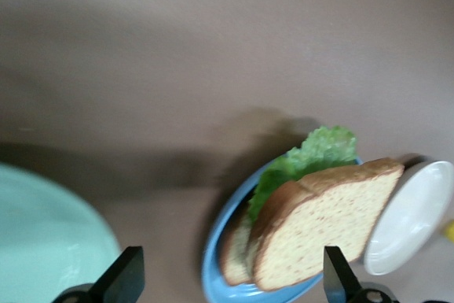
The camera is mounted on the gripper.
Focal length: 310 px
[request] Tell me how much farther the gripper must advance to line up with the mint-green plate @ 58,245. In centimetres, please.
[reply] 2.8
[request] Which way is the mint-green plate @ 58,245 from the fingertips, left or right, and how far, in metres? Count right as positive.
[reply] -0.115
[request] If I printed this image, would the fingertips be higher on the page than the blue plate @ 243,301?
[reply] Yep.
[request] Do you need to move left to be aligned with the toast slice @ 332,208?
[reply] Nope.
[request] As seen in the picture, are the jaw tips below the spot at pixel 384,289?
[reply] Nope.
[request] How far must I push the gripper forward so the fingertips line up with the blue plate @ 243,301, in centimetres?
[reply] 14.6
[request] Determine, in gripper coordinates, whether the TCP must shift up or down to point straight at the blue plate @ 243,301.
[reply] down
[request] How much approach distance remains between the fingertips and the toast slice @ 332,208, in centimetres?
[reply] 6.2
